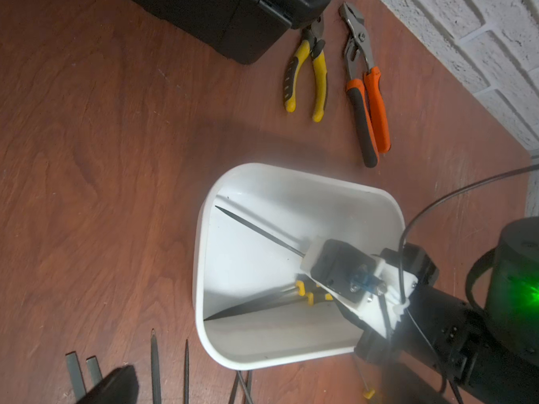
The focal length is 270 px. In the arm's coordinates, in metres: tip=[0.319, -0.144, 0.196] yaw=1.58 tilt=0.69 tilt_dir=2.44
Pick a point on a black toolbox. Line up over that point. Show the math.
Black toolbox: pixel (237, 14)
Spot straight below the gripper: (170, 286)
Gap right in the image ≈ 0.038 m
Gap up in the image ≈ 0.214 m
Image right, in the arm's axes = (cos(yaw), sin(yaw)) = (cos(1.58), sin(1.58)) = (-0.009, 1.000)
Image up, in the arm's axes = (-sin(yaw), cos(yaw)) = (-1.000, -0.009)
Move = gap right × image right + gap up × image up = 0.038 × (-0.009, 1.000) + 0.214 × (-1.000, -0.009) = (-0.214, 0.036) m
Target = tip + move = (0.319, -0.144) + (-0.214, 0.036) = (0.105, -0.108) m
Distance to move = √((-0.214)² + 0.036²) = 0.217 m
Lined up before the move (within 0.02 m)? 0.217 ≥ 0.02, so no
